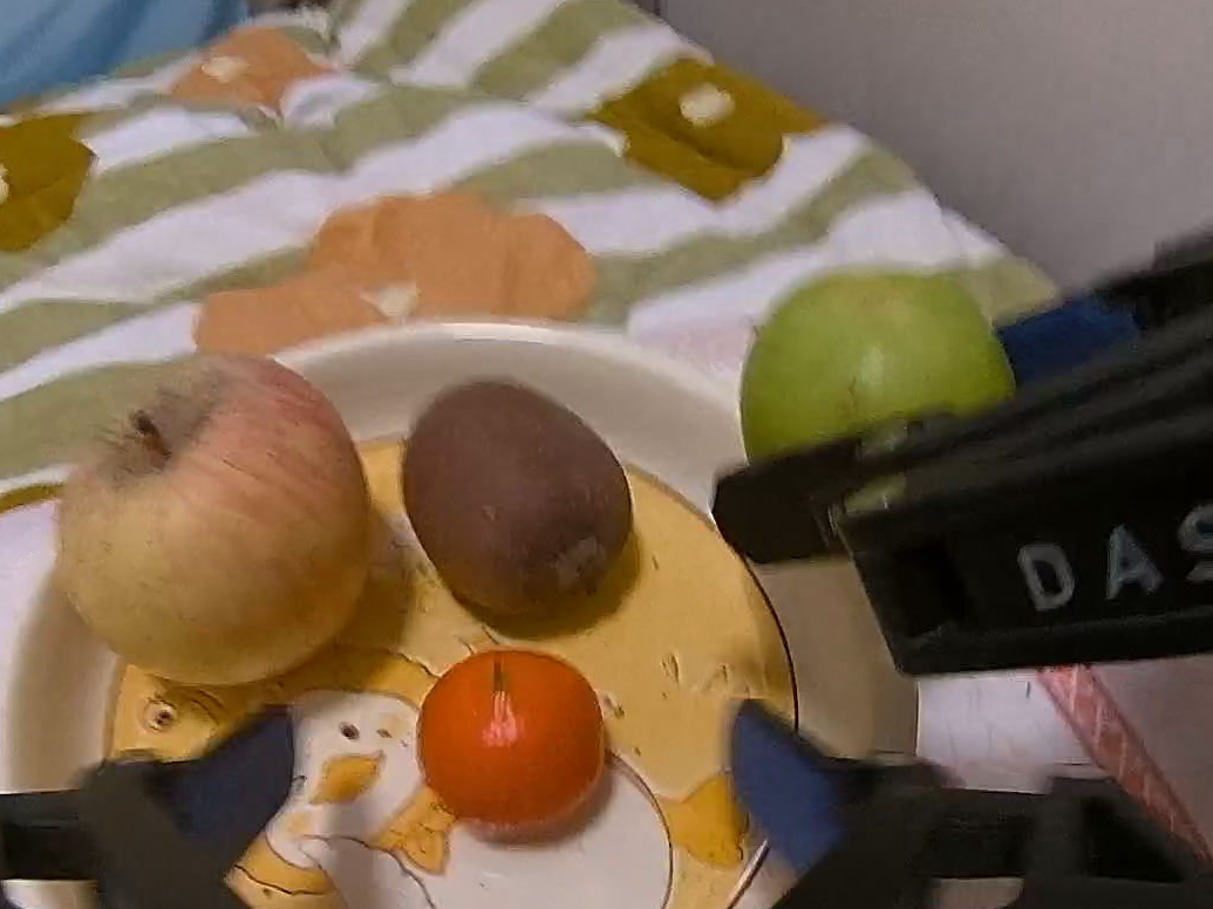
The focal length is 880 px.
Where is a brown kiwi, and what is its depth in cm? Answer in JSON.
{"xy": [518, 503], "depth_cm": 18.9}
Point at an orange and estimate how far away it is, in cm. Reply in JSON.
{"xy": [512, 735], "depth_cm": 15.7}
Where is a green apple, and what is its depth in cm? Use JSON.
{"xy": [851, 354], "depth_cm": 12.9}
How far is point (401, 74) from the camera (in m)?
0.876
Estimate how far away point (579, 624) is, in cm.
20.4
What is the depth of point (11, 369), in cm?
56.8
